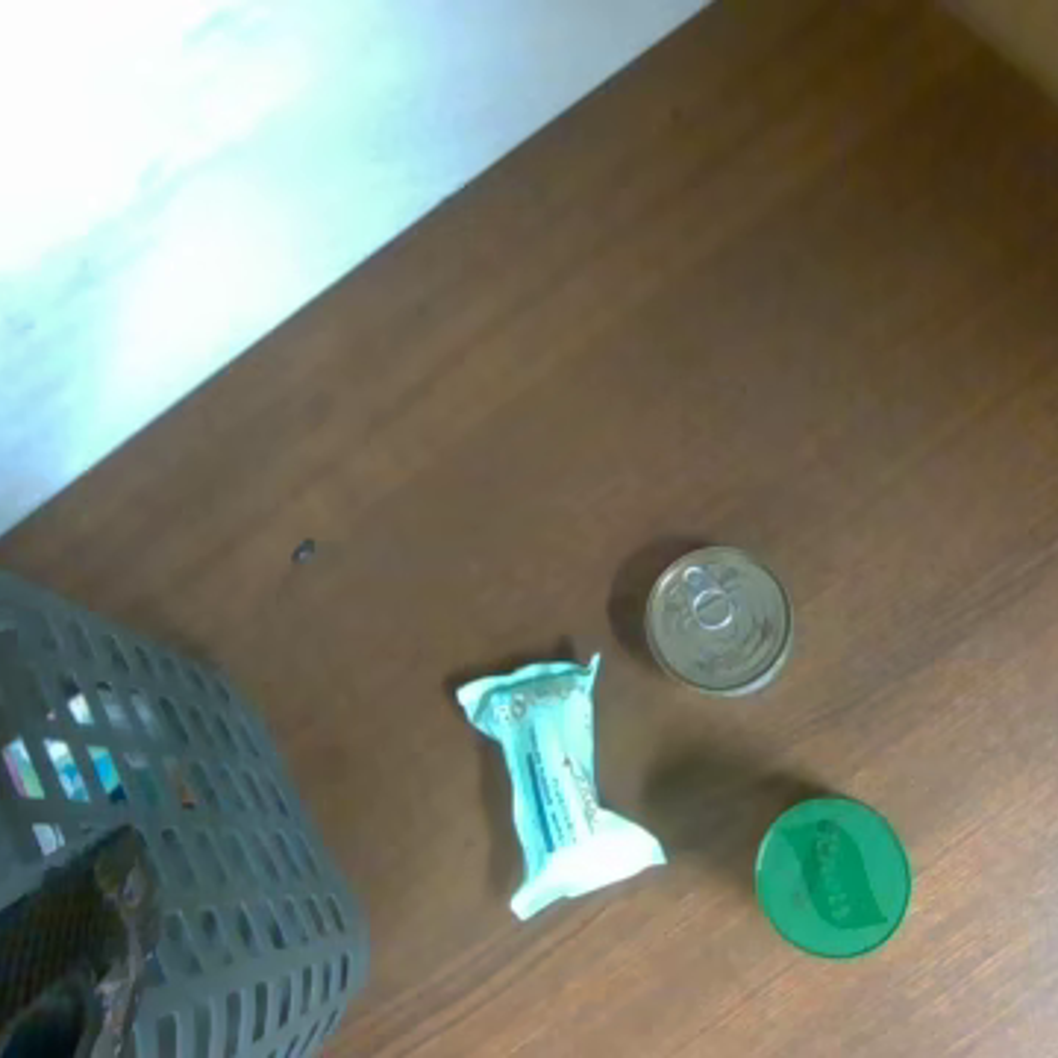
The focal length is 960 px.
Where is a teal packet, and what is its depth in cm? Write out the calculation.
Location: (589, 847)
Opposite edges: (518, 672), (591, 890)
Apparent span = √((591 − 518)² + (890 − 672)²) = 230 px
Real span ≈ 11.5 cm
Depth = focal length × real span ÷ apparent span = 960 × 11.5 ÷ 230 = 48.0 cm
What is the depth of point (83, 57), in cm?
42.8
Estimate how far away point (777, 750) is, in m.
0.501
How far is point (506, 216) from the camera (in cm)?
62.0
